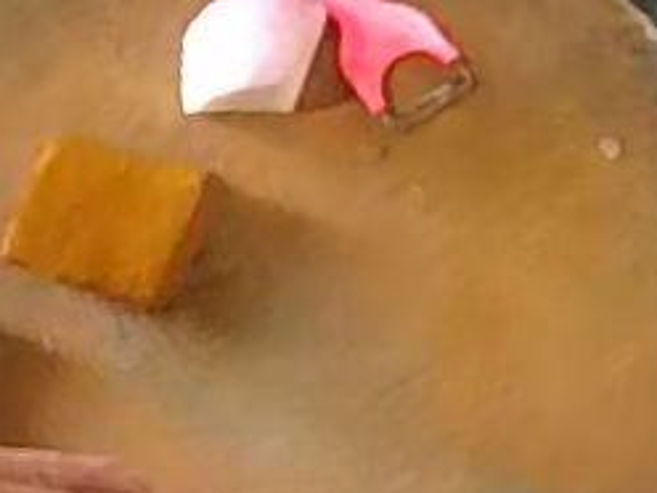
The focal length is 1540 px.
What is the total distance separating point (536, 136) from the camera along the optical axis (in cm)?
62.8

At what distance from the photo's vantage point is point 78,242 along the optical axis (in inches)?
23.61

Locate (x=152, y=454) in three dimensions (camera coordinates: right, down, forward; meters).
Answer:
(-0.067, 0.079, 0.583)

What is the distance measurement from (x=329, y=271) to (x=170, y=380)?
0.076 m

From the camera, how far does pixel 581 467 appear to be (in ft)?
1.919

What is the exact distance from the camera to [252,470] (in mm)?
583

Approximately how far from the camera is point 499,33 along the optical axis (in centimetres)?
63.8

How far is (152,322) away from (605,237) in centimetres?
18.4

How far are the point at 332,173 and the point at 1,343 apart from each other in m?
0.147

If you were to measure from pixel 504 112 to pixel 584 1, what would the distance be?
0.191ft

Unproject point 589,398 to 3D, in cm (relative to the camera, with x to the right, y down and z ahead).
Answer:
(10.1, 5.9, 59.6)

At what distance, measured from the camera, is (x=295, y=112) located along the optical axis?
629 millimetres

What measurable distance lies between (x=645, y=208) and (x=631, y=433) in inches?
3.68

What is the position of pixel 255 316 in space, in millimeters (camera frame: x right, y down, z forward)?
(-29, 28, 603)

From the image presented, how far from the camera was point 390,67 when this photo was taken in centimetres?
63.1

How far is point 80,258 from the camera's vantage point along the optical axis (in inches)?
23.56

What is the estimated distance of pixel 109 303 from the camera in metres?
0.596

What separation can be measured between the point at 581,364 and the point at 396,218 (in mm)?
93
